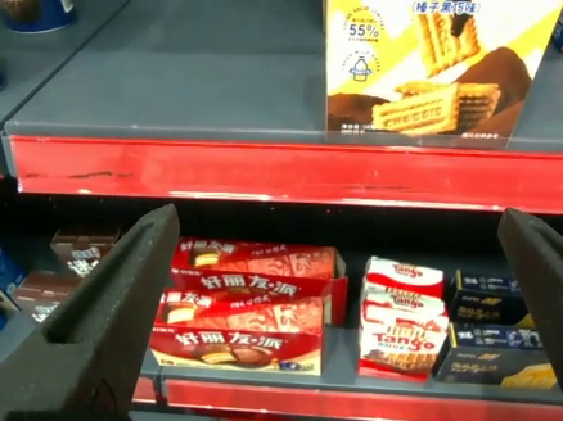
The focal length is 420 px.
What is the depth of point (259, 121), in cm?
29.5
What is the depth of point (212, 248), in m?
0.615
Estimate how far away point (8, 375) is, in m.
0.069
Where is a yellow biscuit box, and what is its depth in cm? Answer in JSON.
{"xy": [435, 62], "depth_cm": 23.3}
